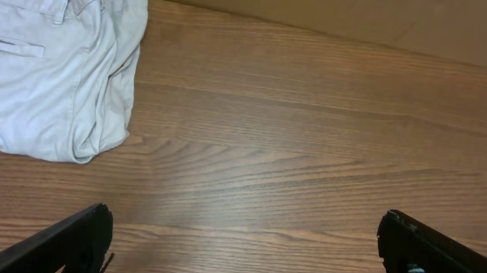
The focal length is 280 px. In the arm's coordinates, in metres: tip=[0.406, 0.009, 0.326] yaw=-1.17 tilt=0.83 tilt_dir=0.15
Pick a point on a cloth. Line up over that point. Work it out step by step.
Cloth: at (53, 42)
Spot straight below the gripper: (186, 220)
Error right in the image: about -0.205 m
Error up in the image: about 0.237 m
Image right, in the arm's axes = (cos(yaw), sin(yaw)) = (cos(-1.17), sin(-1.17)) = (0.390, -0.921)
Image up, in the arm's axes = (-sin(yaw), cos(yaw)) = (0.921, 0.390)
Move = error right * image right + error up * image up = -0.205 * (0.390, -0.921) + 0.237 * (0.921, 0.390) = (0.138, 0.281) m
Target = tip + move = (0.406, 0.009) + (0.138, 0.281) = (0.544, 0.290) m
Distance to move = sqrt(0.138^2 + 0.281^2) = 0.313 m
Already lined up (within 0.02 m)? 0.313 >= 0.02, so no
